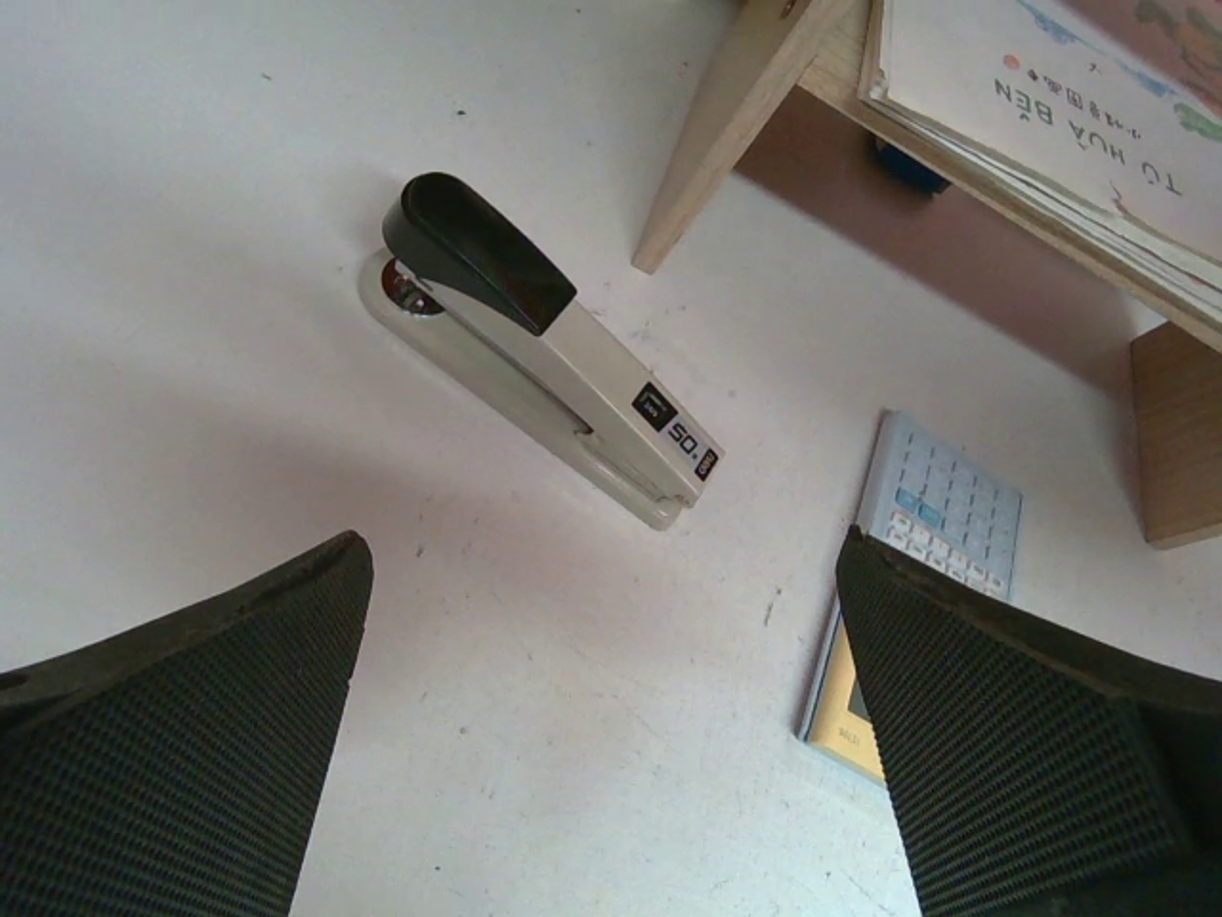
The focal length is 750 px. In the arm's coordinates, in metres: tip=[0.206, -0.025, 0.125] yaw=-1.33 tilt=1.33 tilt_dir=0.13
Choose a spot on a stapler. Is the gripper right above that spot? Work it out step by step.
Stapler: pixel (461, 285)
Spot straight below the gripper: (468, 649)
Gap right in the image ≈ -0.022 m
Gap up in the image ≈ 0.109 m
Image right, in the arm's axes = (cos(yaw), sin(yaw)) = (cos(-1.33), sin(-1.33)) = (0.238, -0.971)
Image up, in the arm's axes = (-sin(yaw), cos(yaw)) = (0.971, 0.238)
Move = gap right * image right + gap up * image up = -0.022 * (0.238, -0.971) + 0.109 * (0.971, 0.238) = (0.101, 0.047) m
Target = tip + move = (0.206, -0.025) + (0.101, 0.047) = (0.307, 0.022) m
Length of the move = sqrt(0.101^2 + 0.047^2) = 0.111 m
Lined up (within 0.02 m)? 0.111 >= 0.02, so no
